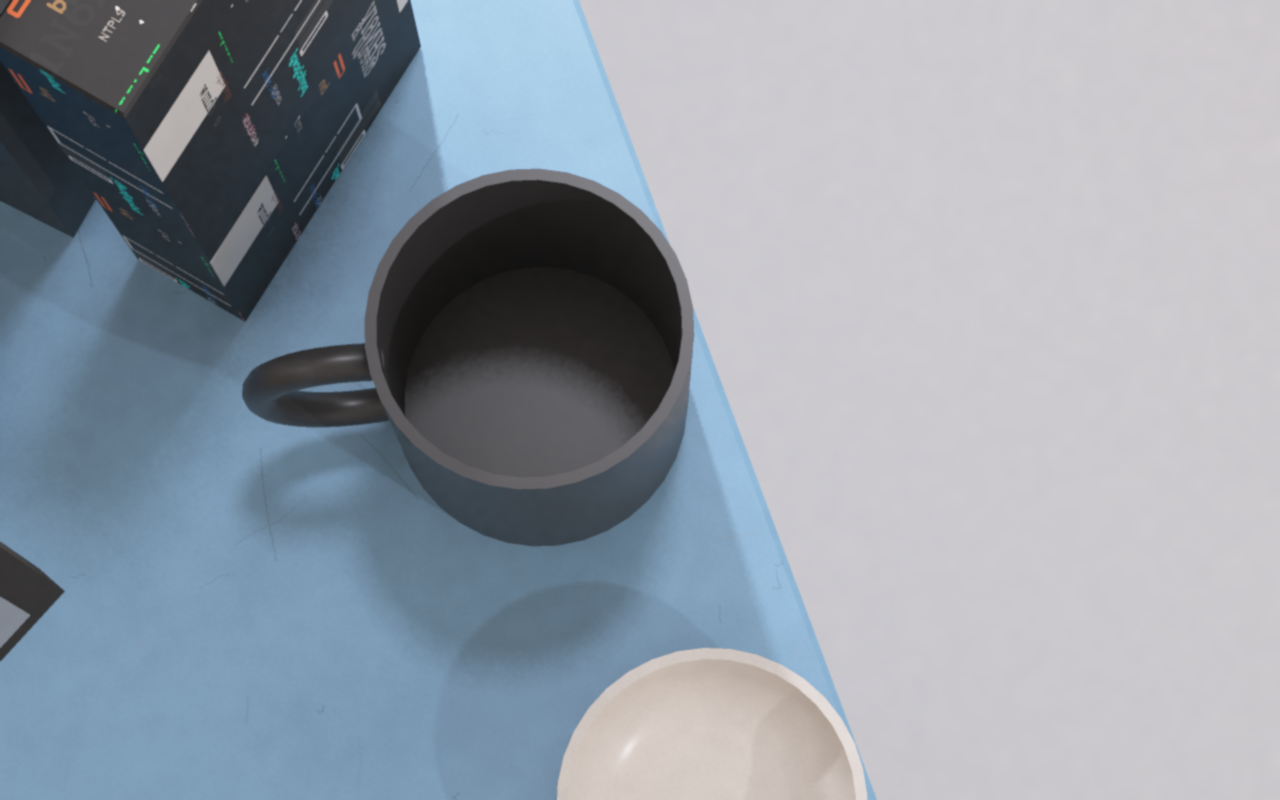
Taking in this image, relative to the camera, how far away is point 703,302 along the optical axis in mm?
1664

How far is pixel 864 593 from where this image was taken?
1626mm

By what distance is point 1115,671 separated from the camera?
161.7 cm

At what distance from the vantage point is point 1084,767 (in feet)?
5.265

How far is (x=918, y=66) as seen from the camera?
1696 mm

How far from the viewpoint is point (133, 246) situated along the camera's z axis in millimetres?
765

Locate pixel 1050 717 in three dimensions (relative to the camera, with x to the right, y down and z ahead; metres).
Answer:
(0.244, 0.188, 1.611)

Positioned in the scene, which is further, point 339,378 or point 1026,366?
point 1026,366

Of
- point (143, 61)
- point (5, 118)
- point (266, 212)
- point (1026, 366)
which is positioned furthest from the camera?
point (1026, 366)

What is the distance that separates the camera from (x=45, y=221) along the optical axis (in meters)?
0.782

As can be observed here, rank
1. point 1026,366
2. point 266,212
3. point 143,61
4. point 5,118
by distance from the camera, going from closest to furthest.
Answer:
point 143,61 < point 5,118 < point 266,212 < point 1026,366

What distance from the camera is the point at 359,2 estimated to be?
2.347ft

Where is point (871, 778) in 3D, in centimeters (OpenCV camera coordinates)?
(13.7, 22.3, 160.3)

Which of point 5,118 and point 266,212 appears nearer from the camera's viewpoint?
point 5,118

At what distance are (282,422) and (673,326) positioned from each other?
0.109m

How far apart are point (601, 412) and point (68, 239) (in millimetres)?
163

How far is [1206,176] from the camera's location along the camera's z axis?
1.681 meters

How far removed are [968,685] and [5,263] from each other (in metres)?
0.936

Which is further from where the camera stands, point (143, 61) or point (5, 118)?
point (5, 118)

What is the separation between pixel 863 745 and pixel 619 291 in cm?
87.2

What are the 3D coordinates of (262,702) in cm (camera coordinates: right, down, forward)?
(-10.5, 8.4, 75.8)

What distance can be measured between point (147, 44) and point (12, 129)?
0.114 m

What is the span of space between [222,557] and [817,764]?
0.177m
